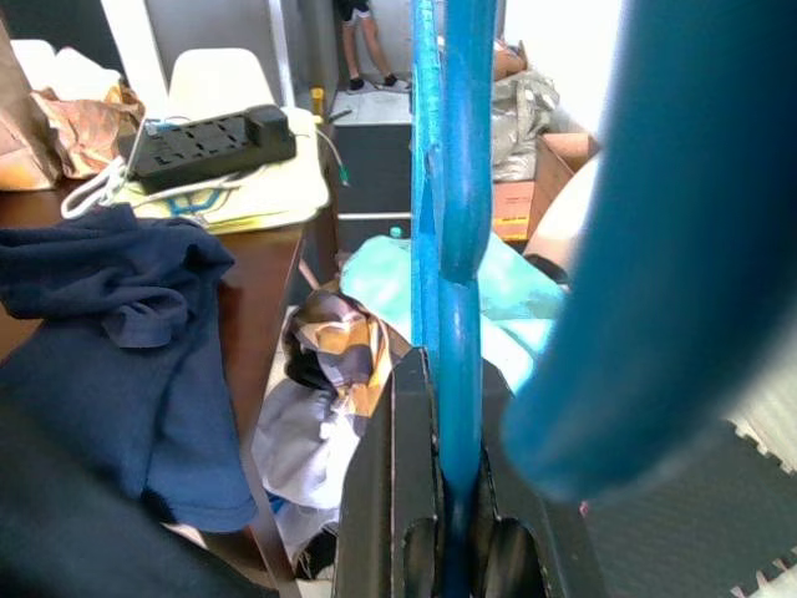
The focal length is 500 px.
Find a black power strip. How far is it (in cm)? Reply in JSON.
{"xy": [183, 155], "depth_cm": 59.4}
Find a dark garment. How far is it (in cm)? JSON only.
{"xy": [120, 376], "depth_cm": 34.2}
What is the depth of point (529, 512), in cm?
6.4
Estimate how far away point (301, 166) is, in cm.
64.5
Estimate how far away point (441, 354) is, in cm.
7.0
